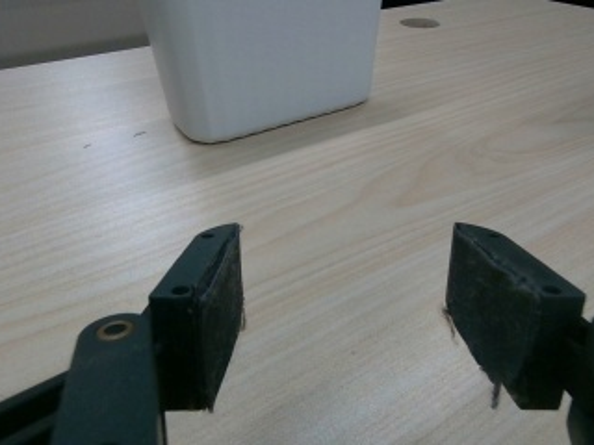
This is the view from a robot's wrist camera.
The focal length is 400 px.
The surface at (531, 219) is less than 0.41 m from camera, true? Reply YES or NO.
YES
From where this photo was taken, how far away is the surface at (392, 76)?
0.346 m
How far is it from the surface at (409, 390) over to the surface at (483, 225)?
0.098 m
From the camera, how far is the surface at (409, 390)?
0.128 m
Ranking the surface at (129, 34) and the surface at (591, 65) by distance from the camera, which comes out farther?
The surface at (129, 34)
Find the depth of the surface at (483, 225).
0.191 m
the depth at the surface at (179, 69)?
0.227 m
